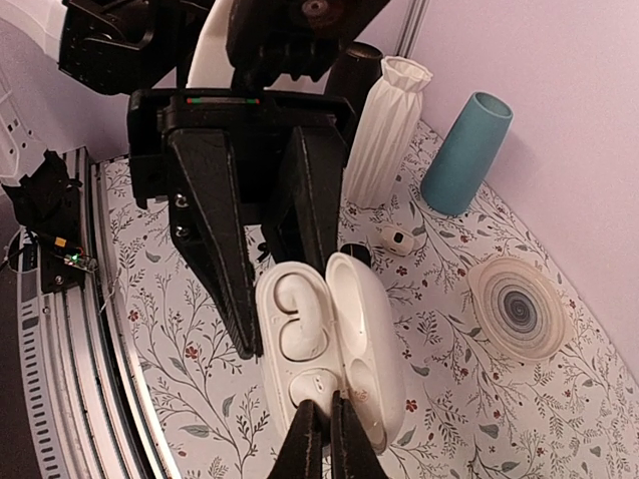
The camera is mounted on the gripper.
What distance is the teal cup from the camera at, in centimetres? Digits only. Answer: 48.5
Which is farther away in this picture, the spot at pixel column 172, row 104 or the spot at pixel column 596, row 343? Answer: spot at pixel column 596, row 343
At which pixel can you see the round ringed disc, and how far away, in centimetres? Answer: column 518, row 308, 47.4 cm
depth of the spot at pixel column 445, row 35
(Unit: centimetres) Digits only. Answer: 62.4
